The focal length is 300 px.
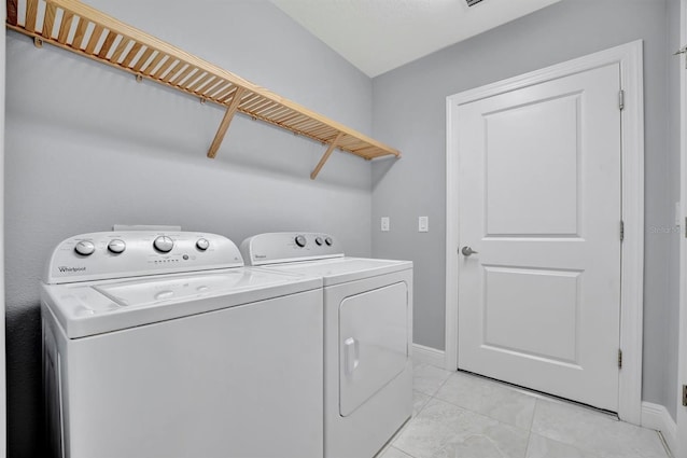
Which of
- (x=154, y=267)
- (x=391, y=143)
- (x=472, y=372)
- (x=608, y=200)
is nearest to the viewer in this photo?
(x=154, y=267)

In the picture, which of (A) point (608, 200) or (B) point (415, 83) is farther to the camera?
(B) point (415, 83)

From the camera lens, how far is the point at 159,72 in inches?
50.2

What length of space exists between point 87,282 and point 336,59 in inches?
84.7

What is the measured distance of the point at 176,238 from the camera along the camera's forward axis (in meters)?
1.17

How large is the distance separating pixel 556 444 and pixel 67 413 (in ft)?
6.19

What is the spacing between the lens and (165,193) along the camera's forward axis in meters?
1.37

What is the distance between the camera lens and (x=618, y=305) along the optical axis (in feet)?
5.35

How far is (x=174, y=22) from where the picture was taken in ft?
4.54

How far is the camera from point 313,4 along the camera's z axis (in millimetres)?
1825

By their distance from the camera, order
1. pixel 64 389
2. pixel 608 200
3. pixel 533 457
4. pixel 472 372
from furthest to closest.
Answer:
pixel 472 372, pixel 608 200, pixel 533 457, pixel 64 389

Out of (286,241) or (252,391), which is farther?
(286,241)

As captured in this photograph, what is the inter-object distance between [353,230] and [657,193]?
1.81 metres

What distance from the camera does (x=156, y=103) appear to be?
1342mm

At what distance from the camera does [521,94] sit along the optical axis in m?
1.94

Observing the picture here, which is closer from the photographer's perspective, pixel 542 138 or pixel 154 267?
pixel 154 267

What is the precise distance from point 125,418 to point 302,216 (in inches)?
58.6

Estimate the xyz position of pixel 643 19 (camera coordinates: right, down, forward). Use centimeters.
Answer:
(158, -110, 156)

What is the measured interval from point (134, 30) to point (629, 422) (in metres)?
2.87

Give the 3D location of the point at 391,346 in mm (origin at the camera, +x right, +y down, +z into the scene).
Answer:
(228, 561, 1412)

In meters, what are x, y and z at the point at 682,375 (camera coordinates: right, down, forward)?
(1.48, 0.64, 1.29)

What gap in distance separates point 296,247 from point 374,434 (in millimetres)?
959

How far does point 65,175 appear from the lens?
3.64ft
